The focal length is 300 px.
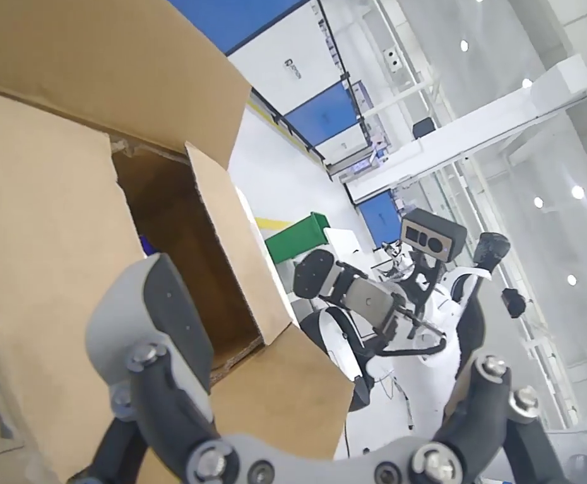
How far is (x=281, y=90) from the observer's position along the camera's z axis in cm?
359.2

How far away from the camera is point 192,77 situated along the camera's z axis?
0.327 meters

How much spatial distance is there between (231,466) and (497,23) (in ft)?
21.271

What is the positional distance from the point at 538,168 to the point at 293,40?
4769 millimetres

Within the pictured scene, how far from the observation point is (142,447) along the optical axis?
0.270ft

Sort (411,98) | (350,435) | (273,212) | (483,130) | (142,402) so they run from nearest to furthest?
(142,402)
(350,435)
(273,212)
(483,130)
(411,98)

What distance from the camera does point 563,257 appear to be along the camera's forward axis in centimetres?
493.1

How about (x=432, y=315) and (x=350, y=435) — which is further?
(x=350, y=435)

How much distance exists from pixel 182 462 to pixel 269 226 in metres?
2.624

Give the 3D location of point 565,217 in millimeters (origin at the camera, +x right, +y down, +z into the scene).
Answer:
(4634, -448, 4627)

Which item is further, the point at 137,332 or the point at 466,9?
the point at 466,9

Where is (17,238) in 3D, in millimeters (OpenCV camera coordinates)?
(-152, -2, 172)

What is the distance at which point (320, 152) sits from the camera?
535.2 centimetres

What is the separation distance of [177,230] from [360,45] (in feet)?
21.676

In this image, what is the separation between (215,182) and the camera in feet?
1.286

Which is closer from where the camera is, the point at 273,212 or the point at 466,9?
the point at 273,212

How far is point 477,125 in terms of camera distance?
192.40 inches

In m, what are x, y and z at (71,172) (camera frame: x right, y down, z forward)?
(-0.153, -0.048, 0.220)

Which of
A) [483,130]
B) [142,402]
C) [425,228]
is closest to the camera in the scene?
[142,402]

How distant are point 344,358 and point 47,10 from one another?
6.358ft

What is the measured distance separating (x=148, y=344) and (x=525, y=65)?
6.142 m

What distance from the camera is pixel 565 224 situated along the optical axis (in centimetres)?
469.0

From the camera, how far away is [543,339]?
210.23 inches
